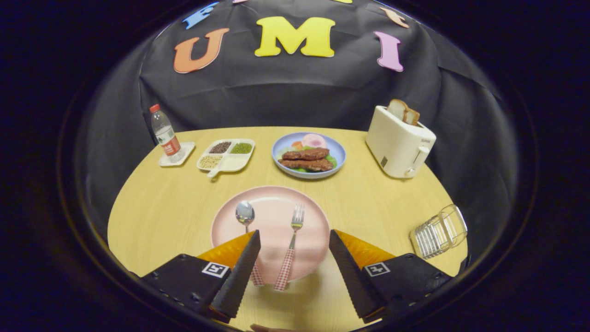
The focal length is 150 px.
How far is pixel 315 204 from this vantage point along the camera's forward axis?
0.268 meters

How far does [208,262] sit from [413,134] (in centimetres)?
41.9

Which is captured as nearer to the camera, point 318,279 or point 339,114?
point 318,279

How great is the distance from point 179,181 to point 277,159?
0.972 feet

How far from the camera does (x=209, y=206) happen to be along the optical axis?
0.268 metres

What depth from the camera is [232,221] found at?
24.2 cm

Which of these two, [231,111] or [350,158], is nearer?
[350,158]

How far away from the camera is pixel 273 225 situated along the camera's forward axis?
0.812 ft

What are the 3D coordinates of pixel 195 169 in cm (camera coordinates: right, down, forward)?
(-30.3, -0.2, 35.7)

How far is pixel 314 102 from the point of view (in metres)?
0.637

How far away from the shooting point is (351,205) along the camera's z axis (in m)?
0.298

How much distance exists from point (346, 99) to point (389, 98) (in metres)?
0.272

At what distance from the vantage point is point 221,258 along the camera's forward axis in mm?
79

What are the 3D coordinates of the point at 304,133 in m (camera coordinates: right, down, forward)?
(0.020, -0.140, 0.484)

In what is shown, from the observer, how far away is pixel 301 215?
268mm

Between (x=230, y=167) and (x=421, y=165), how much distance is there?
54.0 centimetres

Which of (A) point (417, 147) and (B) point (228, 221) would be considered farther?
(A) point (417, 147)

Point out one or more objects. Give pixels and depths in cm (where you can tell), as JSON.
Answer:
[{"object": "pink plate", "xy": [272, 207], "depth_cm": 27.8}, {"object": "wire holder", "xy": [437, 231]}]
